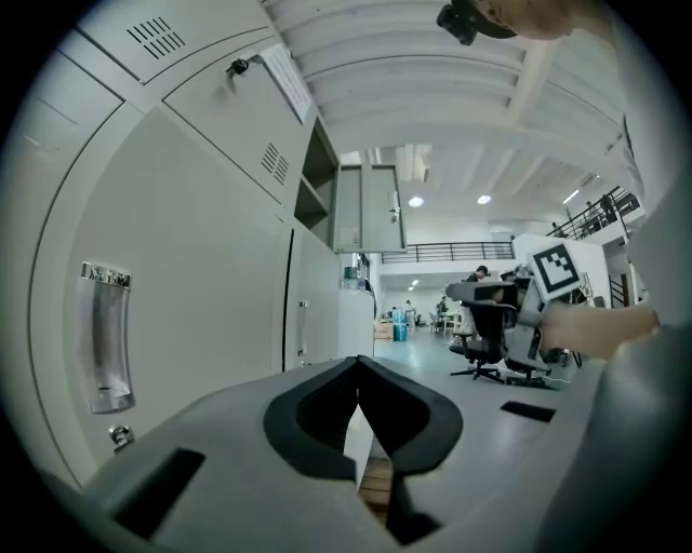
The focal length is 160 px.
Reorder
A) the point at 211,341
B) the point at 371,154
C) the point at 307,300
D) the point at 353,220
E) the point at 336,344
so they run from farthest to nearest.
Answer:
the point at 371,154, the point at 353,220, the point at 336,344, the point at 307,300, the point at 211,341

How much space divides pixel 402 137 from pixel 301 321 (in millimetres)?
1678

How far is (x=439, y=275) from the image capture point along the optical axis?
5.614 m

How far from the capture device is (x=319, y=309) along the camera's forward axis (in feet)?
1.369

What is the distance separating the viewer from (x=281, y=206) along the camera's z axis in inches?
11.17

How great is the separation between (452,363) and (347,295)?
2471mm

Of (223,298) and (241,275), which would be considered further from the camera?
(241,275)

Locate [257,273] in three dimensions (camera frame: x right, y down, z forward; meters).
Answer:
(-0.139, -0.004, 0.227)

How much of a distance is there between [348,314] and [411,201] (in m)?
6.489

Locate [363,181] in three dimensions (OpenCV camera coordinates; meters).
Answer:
(0.055, -0.393, 0.623)

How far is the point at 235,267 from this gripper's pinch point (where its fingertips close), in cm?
18.8

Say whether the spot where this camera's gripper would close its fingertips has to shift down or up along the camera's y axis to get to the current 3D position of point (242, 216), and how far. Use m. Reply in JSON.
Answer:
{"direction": "up", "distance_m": 0.138}

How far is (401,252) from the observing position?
1.826 ft

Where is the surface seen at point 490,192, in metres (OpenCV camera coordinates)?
(5.217, -3.134, 4.598)

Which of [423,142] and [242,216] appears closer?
[242,216]

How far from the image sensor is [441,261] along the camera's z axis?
18.592 feet

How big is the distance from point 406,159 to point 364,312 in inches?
202.92

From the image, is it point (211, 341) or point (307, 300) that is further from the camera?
point (307, 300)

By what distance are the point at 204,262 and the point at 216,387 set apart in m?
0.146

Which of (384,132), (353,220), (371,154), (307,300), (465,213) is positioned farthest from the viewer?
(465,213)

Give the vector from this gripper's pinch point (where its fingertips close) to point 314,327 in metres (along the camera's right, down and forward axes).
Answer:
(-0.095, 0.070, 0.266)

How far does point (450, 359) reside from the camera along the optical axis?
7.511ft

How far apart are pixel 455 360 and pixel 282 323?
292.6 cm

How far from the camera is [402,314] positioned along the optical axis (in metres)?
4.397

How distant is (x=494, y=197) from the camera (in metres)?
4.698

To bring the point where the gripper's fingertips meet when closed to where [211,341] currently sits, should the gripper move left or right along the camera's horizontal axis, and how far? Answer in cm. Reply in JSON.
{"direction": "left", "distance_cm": 16.6}

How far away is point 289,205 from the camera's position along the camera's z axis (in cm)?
30.8
